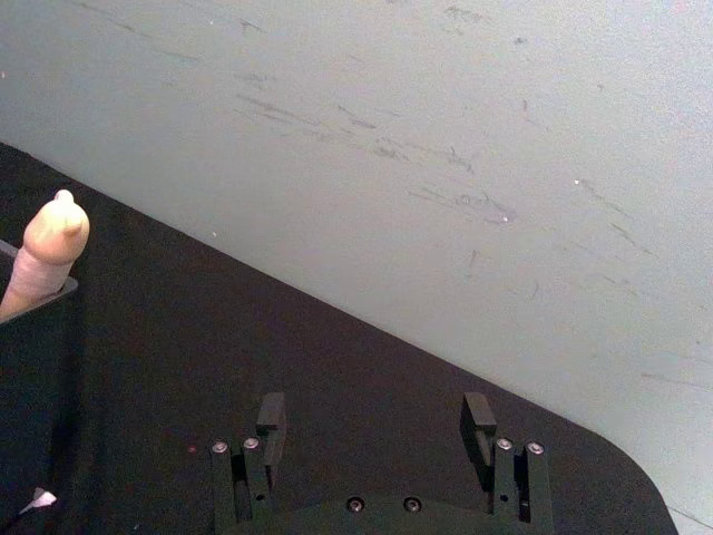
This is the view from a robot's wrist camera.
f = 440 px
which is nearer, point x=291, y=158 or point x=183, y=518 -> point x=183, y=518
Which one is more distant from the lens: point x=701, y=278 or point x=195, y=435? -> point x=701, y=278
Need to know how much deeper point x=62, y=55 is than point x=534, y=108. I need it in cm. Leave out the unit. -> 10.3
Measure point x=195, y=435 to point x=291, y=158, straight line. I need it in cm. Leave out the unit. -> 25.7
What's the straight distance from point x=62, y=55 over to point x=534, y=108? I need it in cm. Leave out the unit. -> 46.4
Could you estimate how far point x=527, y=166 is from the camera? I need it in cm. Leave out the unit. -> 36.2
